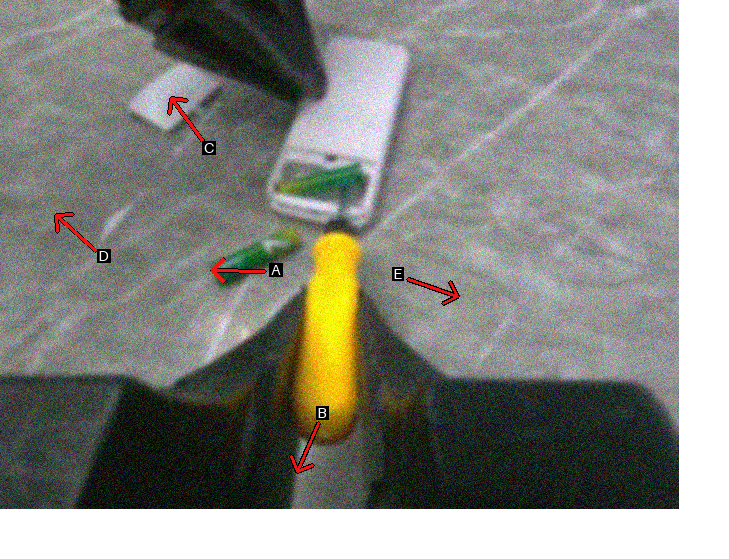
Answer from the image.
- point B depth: 159 mm
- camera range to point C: 253 mm
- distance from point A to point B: 92 mm
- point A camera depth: 190 mm
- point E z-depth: 195 mm
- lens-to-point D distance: 216 mm
